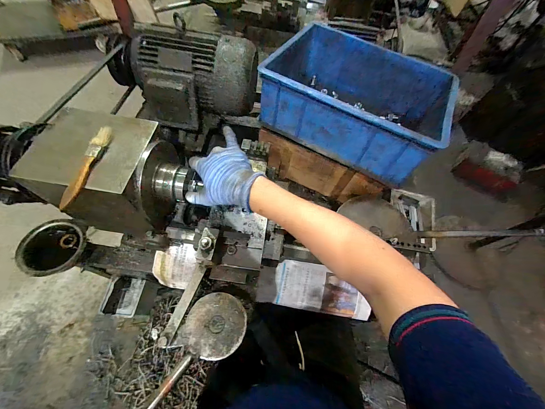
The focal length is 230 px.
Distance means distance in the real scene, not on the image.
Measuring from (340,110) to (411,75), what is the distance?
0.962 ft

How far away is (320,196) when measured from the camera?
73.1 centimetres

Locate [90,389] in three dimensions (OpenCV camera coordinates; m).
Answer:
(-0.787, 0.804, 1.015)

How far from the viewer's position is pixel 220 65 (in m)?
0.574

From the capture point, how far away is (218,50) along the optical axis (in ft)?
1.858

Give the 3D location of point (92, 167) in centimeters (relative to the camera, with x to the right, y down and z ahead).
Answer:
(-27.8, -5.7, 36.2)

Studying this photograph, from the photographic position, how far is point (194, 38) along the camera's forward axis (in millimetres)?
588

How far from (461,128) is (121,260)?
7.982 feet

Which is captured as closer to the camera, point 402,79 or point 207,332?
point 207,332

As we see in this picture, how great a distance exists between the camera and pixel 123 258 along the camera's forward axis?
0.611 m

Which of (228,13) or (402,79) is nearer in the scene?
(402,79)

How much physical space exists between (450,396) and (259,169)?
1.569 feet

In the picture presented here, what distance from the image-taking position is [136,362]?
1.064m

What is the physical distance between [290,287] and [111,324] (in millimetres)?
1063

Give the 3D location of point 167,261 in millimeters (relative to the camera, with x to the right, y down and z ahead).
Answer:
(-263, 144, 585)

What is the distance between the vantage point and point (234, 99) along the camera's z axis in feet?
2.011

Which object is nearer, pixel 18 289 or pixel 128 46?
pixel 128 46

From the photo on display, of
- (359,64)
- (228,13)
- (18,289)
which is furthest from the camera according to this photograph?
(18,289)

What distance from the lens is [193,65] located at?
1.881 feet

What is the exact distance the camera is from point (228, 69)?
0.575 metres

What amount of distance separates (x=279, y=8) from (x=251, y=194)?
3.175ft

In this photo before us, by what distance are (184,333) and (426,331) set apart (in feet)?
1.138

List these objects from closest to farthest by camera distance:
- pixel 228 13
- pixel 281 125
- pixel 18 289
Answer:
1. pixel 281 125
2. pixel 228 13
3. pixel 18 289
